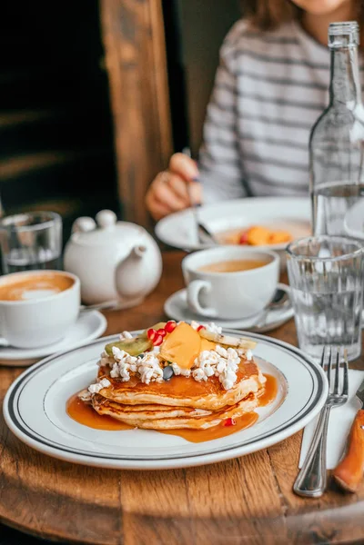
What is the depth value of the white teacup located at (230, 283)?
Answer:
The white teacup located at (230, 283) sits about 1.196 metres away.
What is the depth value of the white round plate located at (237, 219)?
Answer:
The white round plate located at (237, 219) sits about 1.561 metres away.
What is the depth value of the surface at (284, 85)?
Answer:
The surface at (284, 85) sits about 1.978 metres away.
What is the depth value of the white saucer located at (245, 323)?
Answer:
The white saucer located at (245, 323) sits about 1.212 metres away.
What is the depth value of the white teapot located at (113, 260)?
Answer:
The white teapot located at (113, 260) sits about 1.304 metres away.
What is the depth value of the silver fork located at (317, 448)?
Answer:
The silver fork located at (317, 448) sits about 0.943 metres away.
